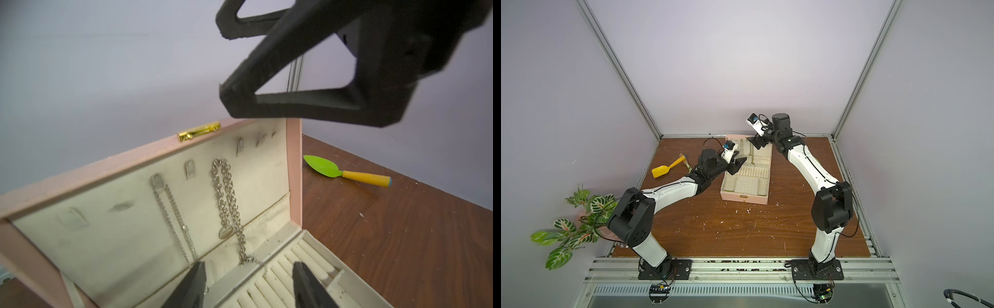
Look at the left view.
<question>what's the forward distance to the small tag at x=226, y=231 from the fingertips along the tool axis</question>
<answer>Approximately 7.9 cm</answer>
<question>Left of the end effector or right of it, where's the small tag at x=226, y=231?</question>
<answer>Left</answer>
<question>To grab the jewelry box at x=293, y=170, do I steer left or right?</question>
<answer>Right</answer>
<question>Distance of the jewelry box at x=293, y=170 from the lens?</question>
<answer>Approximately 23.4 cm</answer>
